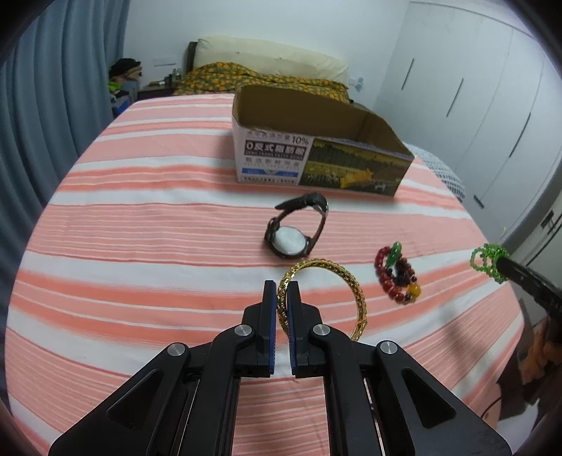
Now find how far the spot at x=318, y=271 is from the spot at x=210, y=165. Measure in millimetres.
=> 193 millimetres.
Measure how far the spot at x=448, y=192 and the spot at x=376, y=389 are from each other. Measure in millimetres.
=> 526 millimetres.
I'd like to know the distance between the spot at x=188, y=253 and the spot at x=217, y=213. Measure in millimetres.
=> 56 millimetres.
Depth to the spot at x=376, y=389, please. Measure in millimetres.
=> 55 millimetres.
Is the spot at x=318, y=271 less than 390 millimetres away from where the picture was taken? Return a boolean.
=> True
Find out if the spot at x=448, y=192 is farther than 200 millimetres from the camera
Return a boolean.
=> True
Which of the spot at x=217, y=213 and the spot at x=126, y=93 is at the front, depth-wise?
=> The spot at x=217, y=213.
